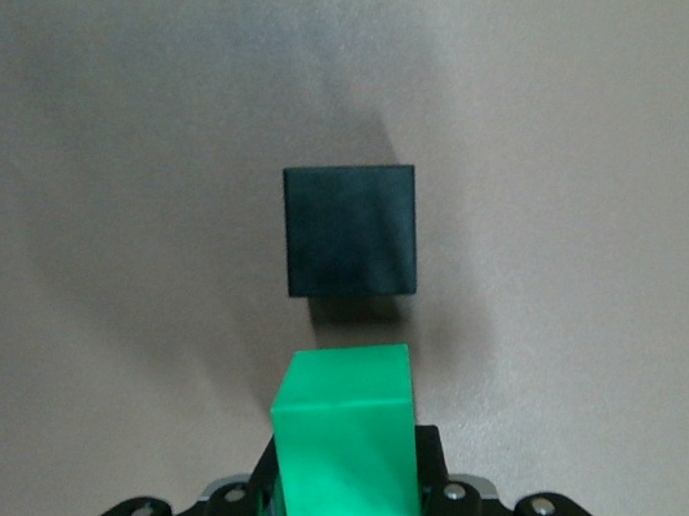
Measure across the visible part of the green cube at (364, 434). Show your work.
Real size ~ 3.3 cm
Edge pixels: (275, 440), (413, 431)
Size in the image = sqrt((413 - 275)**2 + (440 - 431)**2) = 138 px
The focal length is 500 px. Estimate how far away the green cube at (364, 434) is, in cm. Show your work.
Depth = focal length * real size / size in the image = 500 * 3.3 / 138 = 12.0 cm
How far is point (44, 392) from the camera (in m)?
0.166
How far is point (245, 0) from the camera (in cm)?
15.6
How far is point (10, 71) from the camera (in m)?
0.155
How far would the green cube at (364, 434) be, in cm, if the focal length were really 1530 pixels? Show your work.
Depth = focal length * real size / size in the image = 1530 * 3.3 / 138 = 36.6 cm
